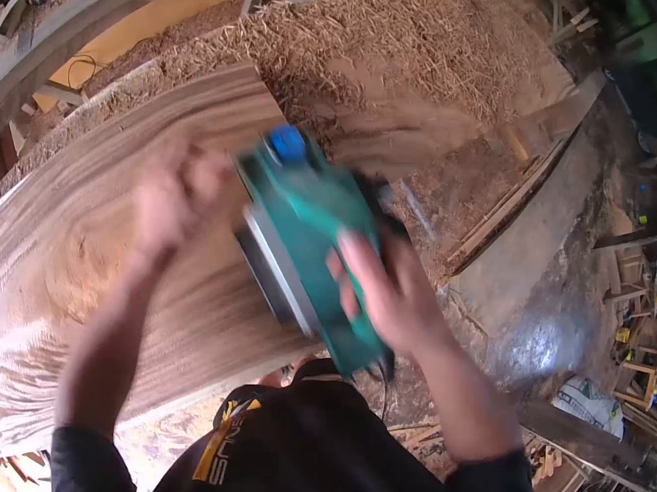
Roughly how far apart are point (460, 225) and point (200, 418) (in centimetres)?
170.1

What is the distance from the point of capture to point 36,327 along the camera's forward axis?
282 millimetres

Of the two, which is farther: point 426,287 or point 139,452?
point 139,452

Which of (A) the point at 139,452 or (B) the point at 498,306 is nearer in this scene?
(A) the point at 139,452

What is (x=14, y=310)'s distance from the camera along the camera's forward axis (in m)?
0.27

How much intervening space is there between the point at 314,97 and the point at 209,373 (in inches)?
17.98

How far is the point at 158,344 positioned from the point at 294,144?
0.30m

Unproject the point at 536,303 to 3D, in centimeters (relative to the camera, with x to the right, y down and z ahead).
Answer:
(154.0, 37.9, 178.2)

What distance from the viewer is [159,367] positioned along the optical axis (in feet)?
1.10

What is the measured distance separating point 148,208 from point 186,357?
0.20 metres

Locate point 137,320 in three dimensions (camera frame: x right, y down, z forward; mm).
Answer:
(-196, 77, 260)

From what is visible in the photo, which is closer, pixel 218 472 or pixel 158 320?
pixel 218 472

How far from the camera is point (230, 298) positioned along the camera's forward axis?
1.215 feet

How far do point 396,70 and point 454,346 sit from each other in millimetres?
509

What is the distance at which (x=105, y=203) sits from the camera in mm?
331

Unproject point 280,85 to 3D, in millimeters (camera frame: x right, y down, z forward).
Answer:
(-70, -270, 450)

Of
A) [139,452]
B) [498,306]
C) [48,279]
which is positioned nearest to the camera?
[48,279]

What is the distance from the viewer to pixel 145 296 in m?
0.27

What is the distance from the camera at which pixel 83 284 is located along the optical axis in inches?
12.33

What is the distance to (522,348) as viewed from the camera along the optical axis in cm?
171.6

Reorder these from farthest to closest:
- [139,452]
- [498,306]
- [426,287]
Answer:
1. [498,306]
2. [139,452]
3. [426,287]

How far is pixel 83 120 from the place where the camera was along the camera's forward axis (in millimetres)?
363

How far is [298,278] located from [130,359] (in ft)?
0.66
